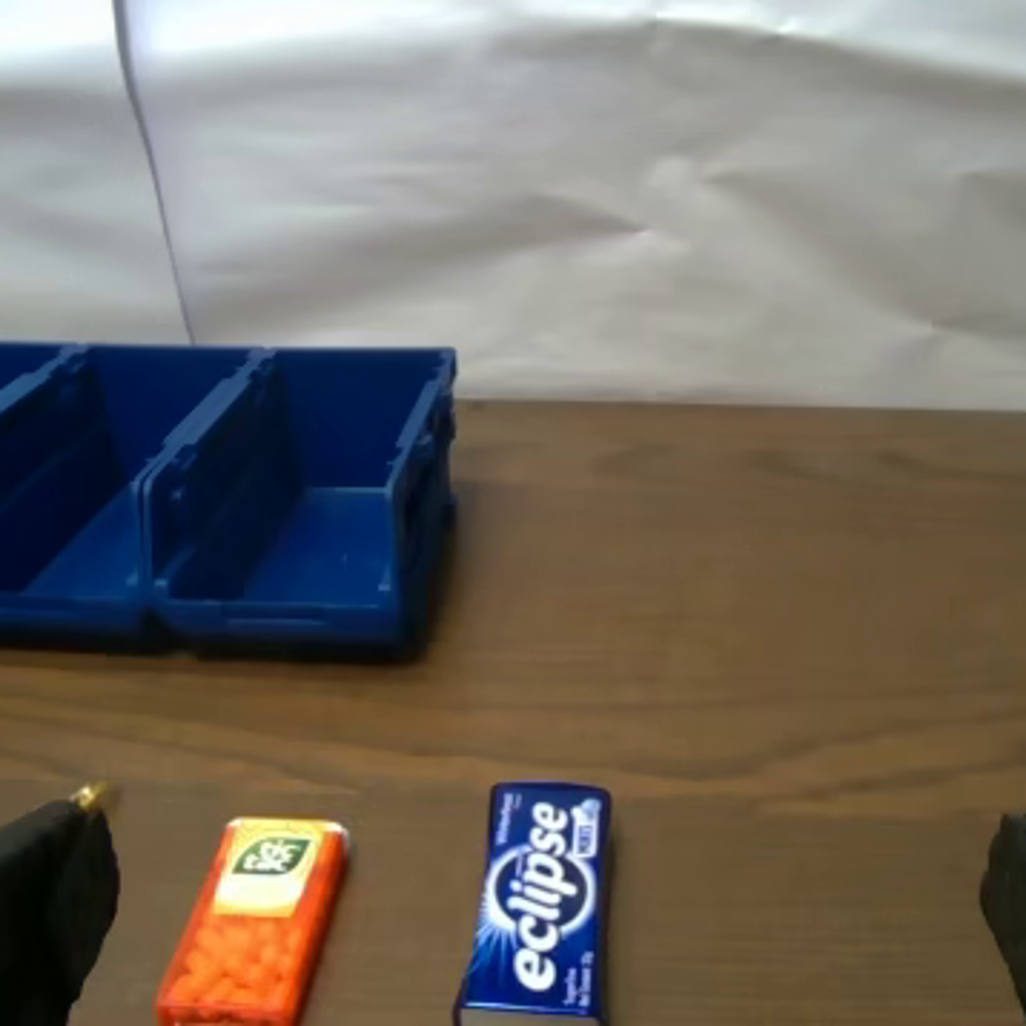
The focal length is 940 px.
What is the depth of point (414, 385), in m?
0.48
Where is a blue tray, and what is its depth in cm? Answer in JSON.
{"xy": [199, 502], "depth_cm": 38.8}
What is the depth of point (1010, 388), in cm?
59.9
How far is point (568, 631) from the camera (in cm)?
40.9
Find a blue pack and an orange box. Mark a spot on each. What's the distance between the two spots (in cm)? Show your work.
Blue pack: at (537, 978), depth ≈ 23.3 cm
Orange box: at (242, 964), depth ≈ 25.2 cm
Offset across the image ≈ 8.0 cm
Depth offset = 25.2 - 23.3 = 1.9 cm
Total distance = √(offset across the image² + depth offset²) = √(8.0² + 1.9²) = 8.2 cm
